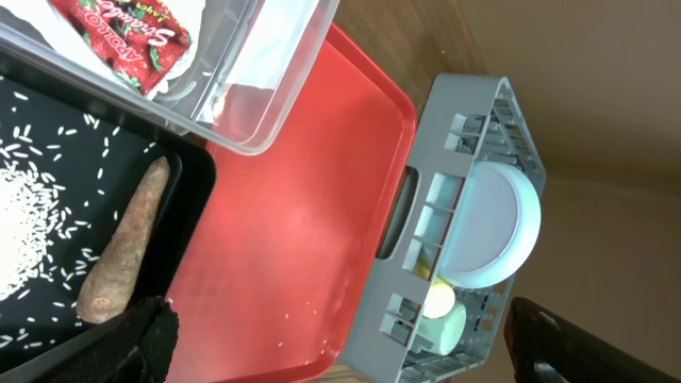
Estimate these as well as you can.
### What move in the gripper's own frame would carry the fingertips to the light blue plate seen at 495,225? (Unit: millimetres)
Move the gripper 192 millimeters to the right, 153 millimeters down and 298 millimeters forward.

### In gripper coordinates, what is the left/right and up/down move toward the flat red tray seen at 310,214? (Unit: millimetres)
The sideways and vertical offset from the gripper's axis to the flat red tray seen at 310,214 is 36 millimeters to the left and 129 millimeters down.

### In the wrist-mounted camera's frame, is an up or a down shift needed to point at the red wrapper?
It's up.

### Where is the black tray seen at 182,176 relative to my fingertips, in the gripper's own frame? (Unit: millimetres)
The fingertips will meet the black tray seen at 182,176 after a gripper-frame move of 129 millimeters to the left, 40 millimeters down and 187 millimeters forward.

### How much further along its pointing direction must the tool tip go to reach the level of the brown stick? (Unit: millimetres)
130 millimeters along the approach axis.

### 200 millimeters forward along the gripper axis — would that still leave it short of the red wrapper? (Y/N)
N

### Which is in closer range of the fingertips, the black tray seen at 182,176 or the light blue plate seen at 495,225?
Looks like the black tray.

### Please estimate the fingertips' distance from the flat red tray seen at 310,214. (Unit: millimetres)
About 313 millimeters.

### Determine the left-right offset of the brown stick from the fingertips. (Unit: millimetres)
I'd say 156 millimeters to the left.

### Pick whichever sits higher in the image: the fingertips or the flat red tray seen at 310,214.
In the image, the flat red tray seen at 310,214 appears higher than the fingertips.

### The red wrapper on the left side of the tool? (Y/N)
Y

